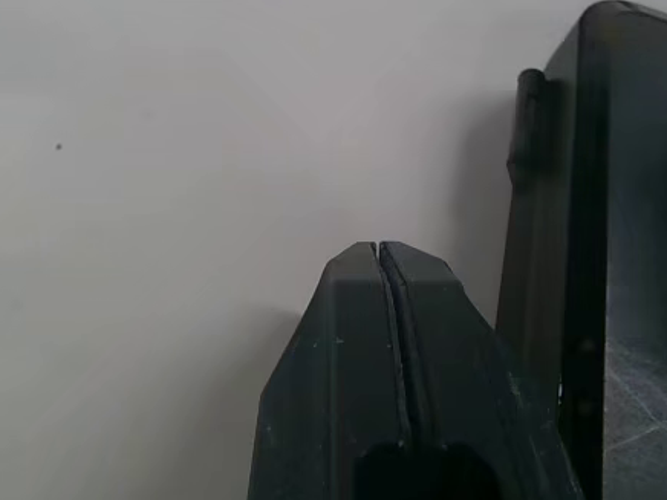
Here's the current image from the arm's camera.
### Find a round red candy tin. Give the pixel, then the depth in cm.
I don't see any round red candy tin in this image.

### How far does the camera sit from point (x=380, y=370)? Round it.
About 6 cm.

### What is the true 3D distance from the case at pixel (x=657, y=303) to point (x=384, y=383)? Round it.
About 5 cm.

